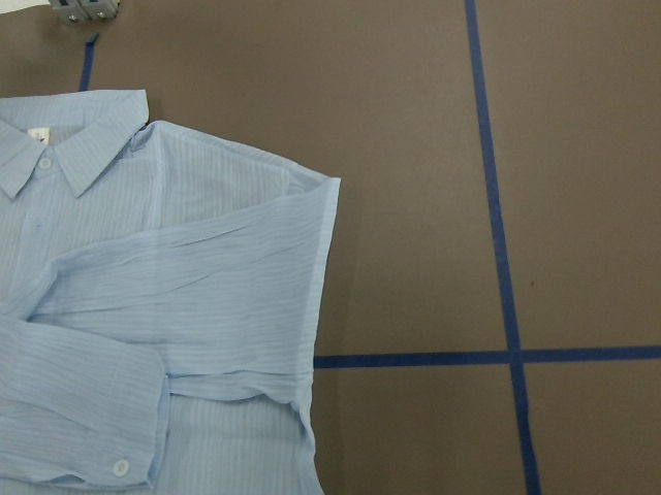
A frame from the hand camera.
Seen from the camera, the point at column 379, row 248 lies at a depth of 407 mm.
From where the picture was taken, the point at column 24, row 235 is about 449 mm away.
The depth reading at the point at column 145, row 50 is 505 mm.
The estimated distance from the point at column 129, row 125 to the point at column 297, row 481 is 356 mm.
